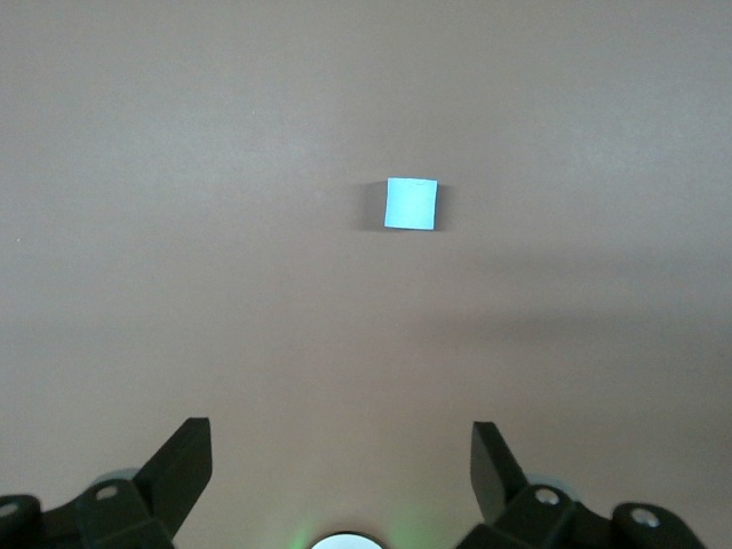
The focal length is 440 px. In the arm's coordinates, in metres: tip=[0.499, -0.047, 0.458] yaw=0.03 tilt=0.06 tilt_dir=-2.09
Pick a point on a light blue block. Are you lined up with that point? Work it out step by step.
Light blue block: at (410, 197)
Going straight down, the gripper lands at: (372, 278)
Error right in the picture: about 0.048 m
Error up in the picture: about 0.108 m
Picture right, in the arm's axes = (cos(yaw), sin(yaw)) = (cos(0.03), sin(0.03)) = (1.000, 0.030)
Picture up, in the arm's axes = (-sin(yaw), cos(yaw)) = (-0.030, 1.000)
Move = error right * picture right + error up * picture up = 0.048 * (1.000, 0.030) + 0.108 * (-0.030, 1.000) = (0.045, 0.109) m
Goal = tip + move = (0.499, -0.047) + (0.045, 0.109) = (0.544, 0.062) m
Length of the move = sqrt(0.045^2 + 0.109^2) = 0.118 m
Lined up (within 0.02 m)? 0.118 >= 0.02, so no
